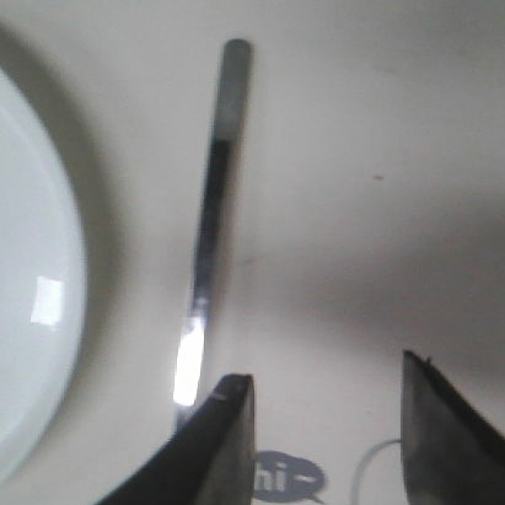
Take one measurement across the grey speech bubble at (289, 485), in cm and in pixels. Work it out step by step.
Real span: about 1.6 cm
Edge pixels: (288, 501), (292, 456)
Span in the image = sqrt((292 - 288)^2 + (501 - 456)^2) = 45 px
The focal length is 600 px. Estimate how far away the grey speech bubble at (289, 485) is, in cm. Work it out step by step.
Distance from the camera = focal length * real span / span in the image = 600 * 1.6 / 45 = 21.3 cm
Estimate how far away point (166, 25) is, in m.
0.195
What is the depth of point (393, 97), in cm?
19.5
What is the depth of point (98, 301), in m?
0.205
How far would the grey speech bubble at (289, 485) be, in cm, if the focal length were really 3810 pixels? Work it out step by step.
Distance from the camera = focal length * real span / span in the image = 3810 * 1.6 / 45 = 135.5 cm
